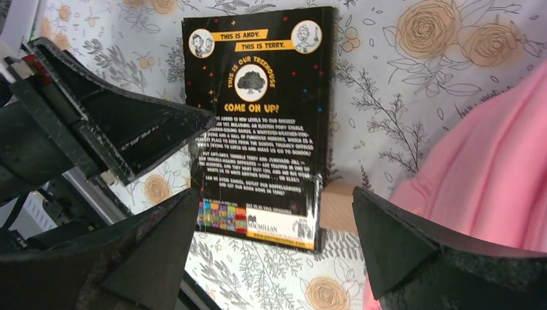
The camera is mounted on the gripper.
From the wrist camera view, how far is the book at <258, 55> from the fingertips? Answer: Approximately 5.0 in.
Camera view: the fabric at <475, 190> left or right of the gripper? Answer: Right, I think.
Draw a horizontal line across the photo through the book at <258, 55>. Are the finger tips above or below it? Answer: The finger tips appear below the book at <258, 55> in the photo.
